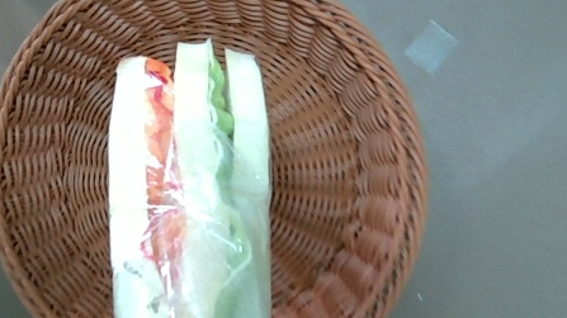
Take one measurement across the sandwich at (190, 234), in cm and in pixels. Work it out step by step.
Real size ≈ 4.2 cm
Edges: (109, 234), (269, 234)
Size in pixels = 269 - 109 = 160 px
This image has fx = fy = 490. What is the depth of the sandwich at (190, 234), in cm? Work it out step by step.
Distance from the camera = focal length * real size / size in pixels = 490 * 4.2 / 160 = 12.9 cm
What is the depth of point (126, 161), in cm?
13.7
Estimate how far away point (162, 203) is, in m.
0.129
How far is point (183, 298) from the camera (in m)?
0.115
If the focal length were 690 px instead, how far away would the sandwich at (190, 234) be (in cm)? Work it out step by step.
Distance from the camera = focal length * real size / size in pixels = 690 * 4.2 / 160 = 18.1 cm
